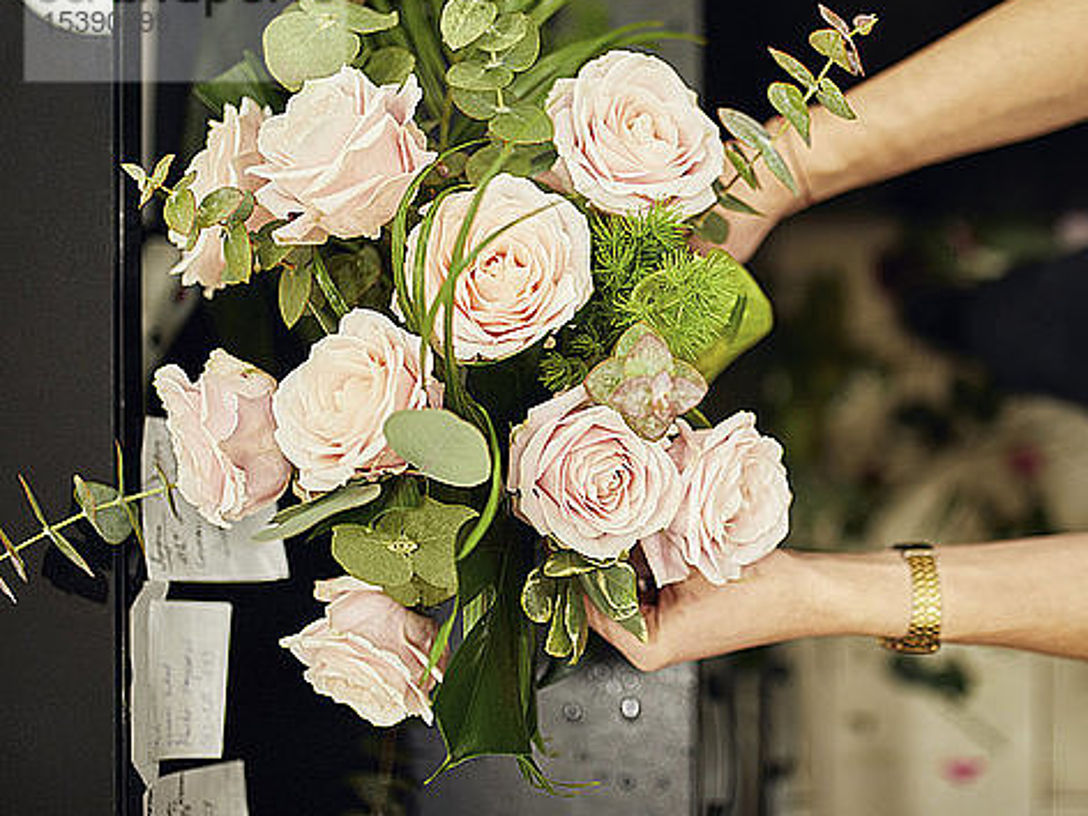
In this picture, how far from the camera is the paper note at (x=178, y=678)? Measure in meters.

0.781 m.

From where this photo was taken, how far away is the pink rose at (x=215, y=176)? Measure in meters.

0.684 m.

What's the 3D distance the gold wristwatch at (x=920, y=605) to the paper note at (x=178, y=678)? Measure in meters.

0.342 m.

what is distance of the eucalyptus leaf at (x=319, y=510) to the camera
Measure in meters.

0.661 m.

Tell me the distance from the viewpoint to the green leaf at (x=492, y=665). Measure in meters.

0.704 m.

